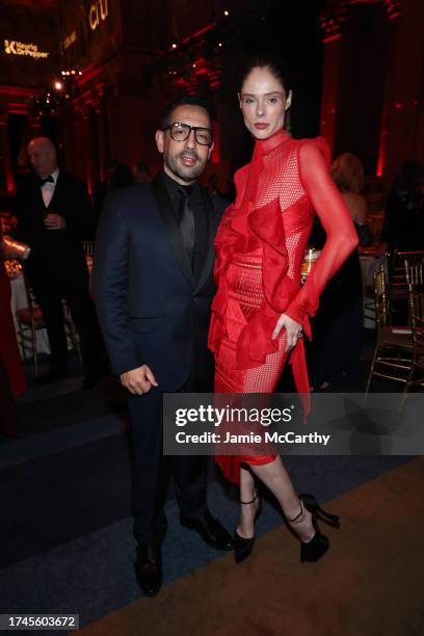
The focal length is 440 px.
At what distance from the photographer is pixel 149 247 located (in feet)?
5.24

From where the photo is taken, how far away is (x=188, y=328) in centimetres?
171

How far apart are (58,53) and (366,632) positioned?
21.7m

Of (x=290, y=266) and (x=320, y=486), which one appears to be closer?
(x=290, y=266)

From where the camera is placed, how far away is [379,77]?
9.98 m

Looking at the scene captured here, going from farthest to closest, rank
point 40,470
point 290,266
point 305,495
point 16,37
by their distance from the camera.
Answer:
point 16,37 → point 40,470 → point 305,495 → point 290,266

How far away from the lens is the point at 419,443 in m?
2.96

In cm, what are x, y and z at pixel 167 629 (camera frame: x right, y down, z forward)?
(-17, 120, 169)

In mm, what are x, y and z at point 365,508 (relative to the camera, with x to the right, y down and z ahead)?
(815, 1014, 2334)

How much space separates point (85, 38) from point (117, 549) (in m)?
17.5

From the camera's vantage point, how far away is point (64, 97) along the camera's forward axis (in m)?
16.4

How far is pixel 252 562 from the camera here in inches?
78.4

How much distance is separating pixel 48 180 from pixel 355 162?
8.55 ft

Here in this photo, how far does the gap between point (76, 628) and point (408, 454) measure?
2.14 metres

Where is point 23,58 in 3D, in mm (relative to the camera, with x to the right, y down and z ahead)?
(-7584, -10426, 17656)

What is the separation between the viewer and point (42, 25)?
17453 mm

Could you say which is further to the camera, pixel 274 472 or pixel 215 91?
pixel 215 91

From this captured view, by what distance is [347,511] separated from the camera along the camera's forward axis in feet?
7.60

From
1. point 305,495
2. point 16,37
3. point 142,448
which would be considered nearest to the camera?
point 142,448

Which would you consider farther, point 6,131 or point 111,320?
point 6,131

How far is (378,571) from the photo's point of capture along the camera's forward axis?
194cm

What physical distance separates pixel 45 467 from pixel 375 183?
942 cm

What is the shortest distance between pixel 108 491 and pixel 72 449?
0.57m
